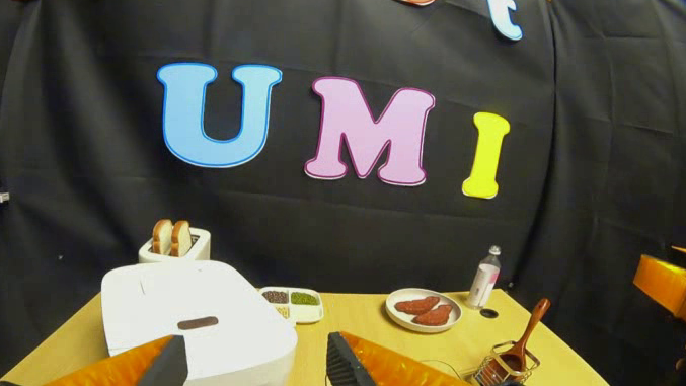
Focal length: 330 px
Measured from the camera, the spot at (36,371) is 265 mm away.
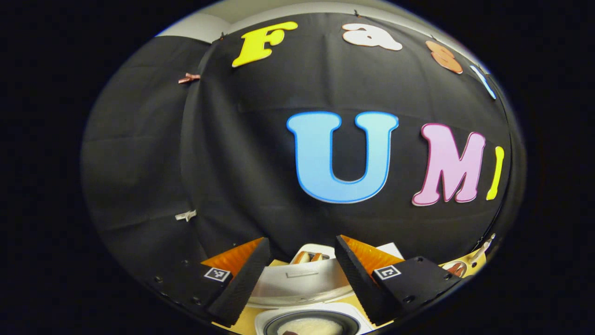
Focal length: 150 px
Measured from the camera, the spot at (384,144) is 369 mm away.
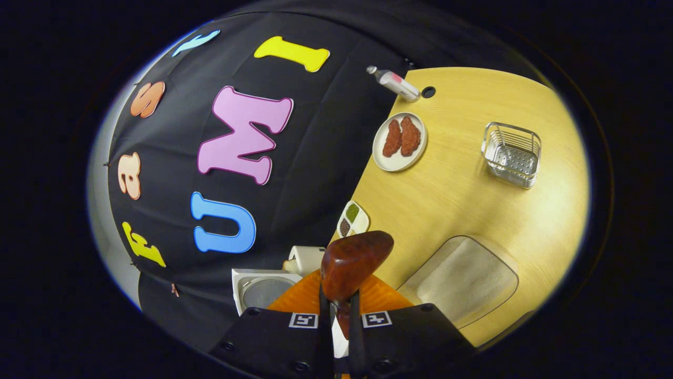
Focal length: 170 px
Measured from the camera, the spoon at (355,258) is 82 mm away.
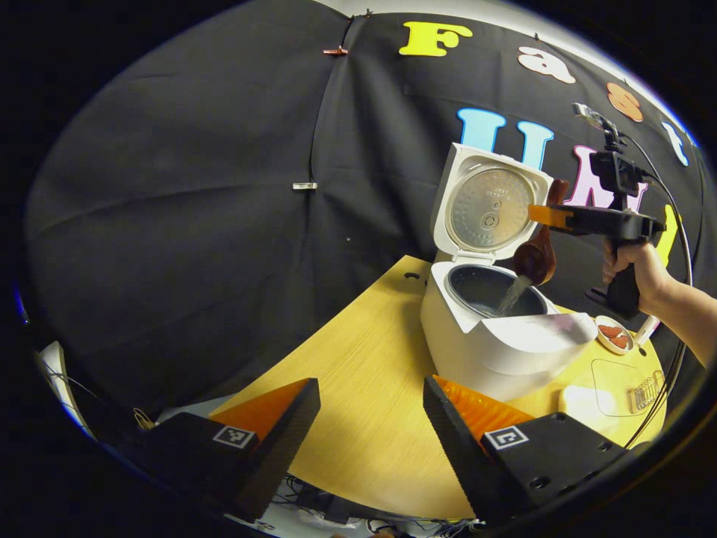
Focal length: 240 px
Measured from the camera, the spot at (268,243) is 755 mm away.
